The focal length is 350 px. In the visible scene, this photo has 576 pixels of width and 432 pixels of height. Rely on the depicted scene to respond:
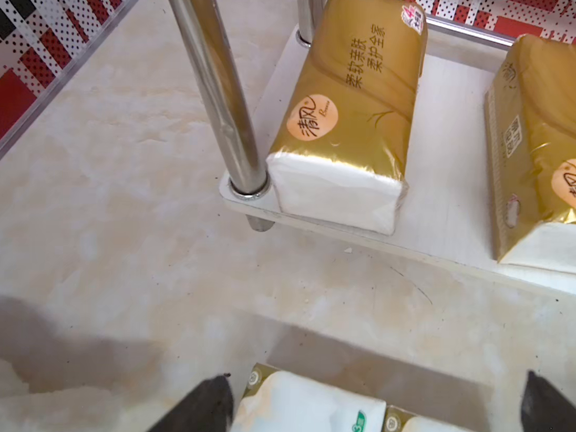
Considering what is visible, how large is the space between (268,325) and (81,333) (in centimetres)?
13.7

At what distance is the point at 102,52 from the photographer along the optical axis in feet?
1.435

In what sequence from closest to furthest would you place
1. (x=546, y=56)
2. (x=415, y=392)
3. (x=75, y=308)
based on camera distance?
(x=546, y=56) → (x=415, y=392) → (x=75, y=308)

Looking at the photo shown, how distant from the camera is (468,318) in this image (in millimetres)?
286

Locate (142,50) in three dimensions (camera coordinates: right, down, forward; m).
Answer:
(-0.155, -0.176, 0.437)

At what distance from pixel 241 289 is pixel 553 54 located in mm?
302

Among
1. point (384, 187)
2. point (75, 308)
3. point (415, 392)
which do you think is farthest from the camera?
point (75, 308)

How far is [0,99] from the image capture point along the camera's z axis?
442mm

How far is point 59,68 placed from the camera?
491 millimetres

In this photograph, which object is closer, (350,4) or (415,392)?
(350,4)

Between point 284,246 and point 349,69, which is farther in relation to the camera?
point 284,246

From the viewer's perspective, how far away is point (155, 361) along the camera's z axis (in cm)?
30.1

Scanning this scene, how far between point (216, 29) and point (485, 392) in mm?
300

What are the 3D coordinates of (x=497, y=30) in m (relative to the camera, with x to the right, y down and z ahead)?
(0.314, -0.263, 0.463)

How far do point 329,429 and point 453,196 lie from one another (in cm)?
17.7

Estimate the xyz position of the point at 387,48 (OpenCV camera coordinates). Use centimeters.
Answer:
(6.7, -10.5, 22.2)

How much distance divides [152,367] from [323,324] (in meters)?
0.128

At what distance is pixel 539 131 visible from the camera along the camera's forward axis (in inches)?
7.84

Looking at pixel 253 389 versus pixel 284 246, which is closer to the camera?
pixel 253 389

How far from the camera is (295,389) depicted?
0.231 metres

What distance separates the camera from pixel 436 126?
11.47 inches

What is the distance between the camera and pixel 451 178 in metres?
0.270

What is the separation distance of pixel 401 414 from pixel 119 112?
367 mm
